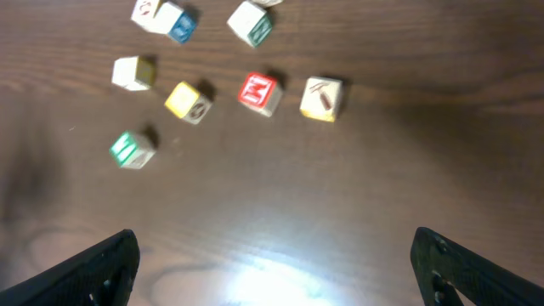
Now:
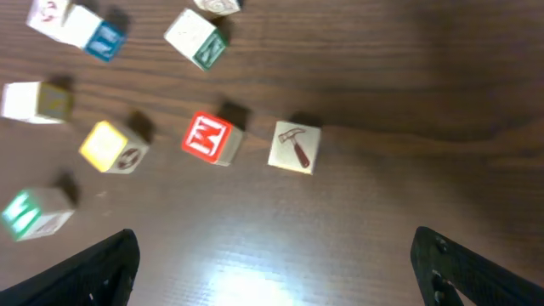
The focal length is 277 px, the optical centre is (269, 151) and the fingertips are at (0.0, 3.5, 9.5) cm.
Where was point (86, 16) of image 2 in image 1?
[171, 9]
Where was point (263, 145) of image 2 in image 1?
[297, 100]
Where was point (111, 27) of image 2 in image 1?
[187, 18]
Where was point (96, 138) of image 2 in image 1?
[177, 93]
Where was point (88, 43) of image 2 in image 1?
[171, 29]
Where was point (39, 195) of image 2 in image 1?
[135, 136]
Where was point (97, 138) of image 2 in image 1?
[177, 93]
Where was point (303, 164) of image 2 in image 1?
[326, 108]
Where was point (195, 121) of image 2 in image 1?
[247, 80]
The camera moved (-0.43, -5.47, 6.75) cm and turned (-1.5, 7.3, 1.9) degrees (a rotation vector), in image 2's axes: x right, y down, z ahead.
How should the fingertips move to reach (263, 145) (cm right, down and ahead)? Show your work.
Match in image 1: (297, 100)
Lens distortion: small
Without the rotation = (297, 100) rotated by (1.5, -7.3, -1.9) degrees = (260, 92)
Shift in y = 92 - 145 = -53 px
Pixels from centre = 92 - 151 = -59 px
Depth = (focal length · move down - pixels from centre · move ahead) / shift = (277 · (-5.47) - (-59) · 6.75) / (-53) = (-1515.19 - (-398.25)) / (-53) = -1116.94 / (-53) = 21.1 cm
Right of the camera = (x - centre x) · depth / focal length = (263 - 269) · 21.1 / 277 = -0.5 cm
Down from the camera = (y - centre y) · depth / focal length = (145 - 151) · 21.1 / 277 = -0.5 cm
Offset = (right, down, depth) - fingertips = (-0.5, -0.5, 21.1) - (0.0, 3.5, 9.5) = (-0.5, -4.0, 11.6) cm
Is that point where the fingertips would close? no
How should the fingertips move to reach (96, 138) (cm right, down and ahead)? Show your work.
Match in image 1: (177, 93)
Lens distortion: small
Without the rotation = (177, 93) rotated by (1.5, -7.3, -1.9) degrees = (133, 86)
Shift in y = 86 - 138 = -52 px
Pixels from centre = 86 - 151 = -65 px
Depth = (focal length · move down - pixels from centre · move ahead) / shift = (277 · (-5.47) - (-65) · 6.75) / (-52) = (-1515.19 - (-438.75)) / (-52) = -1076.44 / (-52) = 20.7 cm
Right of the camera = (x - centre x) · depth / focal length = (96 - 269) · 20.7 / 277 = -12.9 cm
Down from the camera = (y - centre y) · depth / focal length = (138 - 151) · 20.7 / 277 = -1.0 cm
Offset = (right, down, depth) - fingertips = (-12.9, -1.0, 20.7) - (0.0, 3.5, 9.5) = (-12.9, -4.5, 11.2) cm
Is that point where the fingertips would close? no
